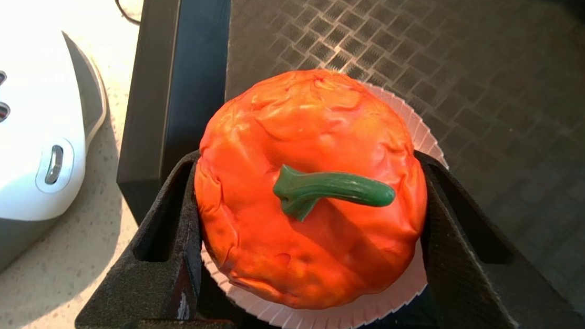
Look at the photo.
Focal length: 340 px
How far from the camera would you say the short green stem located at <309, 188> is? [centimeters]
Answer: Roughly 7.3 cm
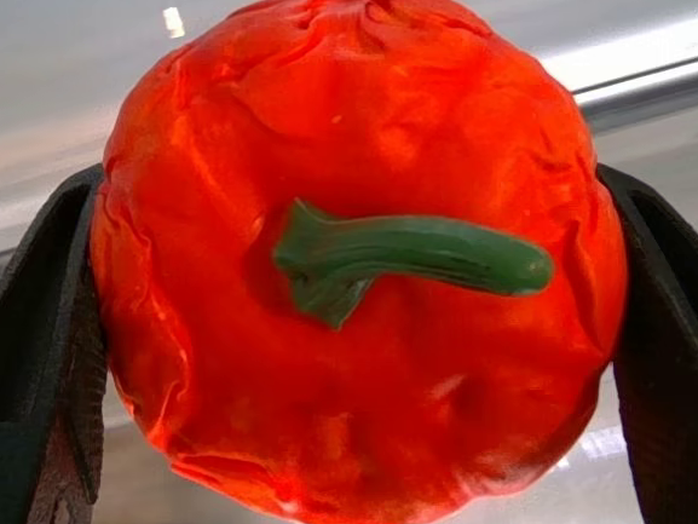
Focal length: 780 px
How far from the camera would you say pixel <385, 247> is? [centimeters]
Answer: Roughly 7.7 cm
